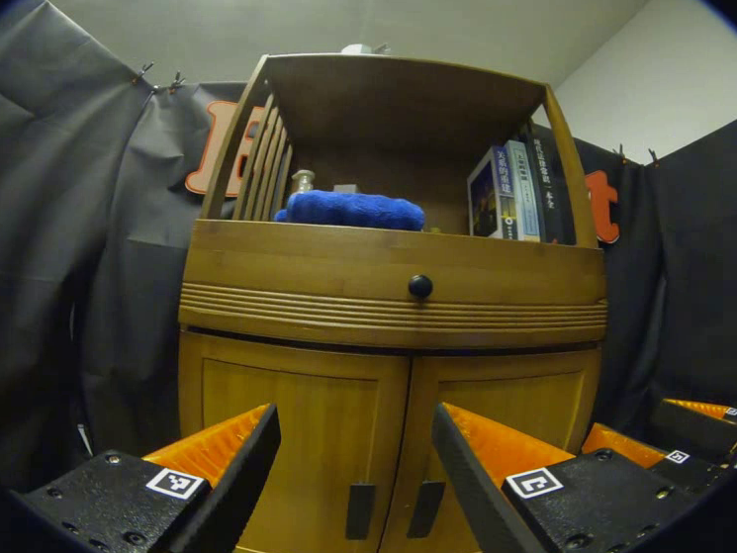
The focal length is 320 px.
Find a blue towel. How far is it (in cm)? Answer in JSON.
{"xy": [351, 209], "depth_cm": 37.9}
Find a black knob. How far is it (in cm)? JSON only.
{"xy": [421, 285], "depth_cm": 30.9}
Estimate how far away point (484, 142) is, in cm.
67.4
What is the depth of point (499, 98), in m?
0.526
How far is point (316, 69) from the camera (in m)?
0.522
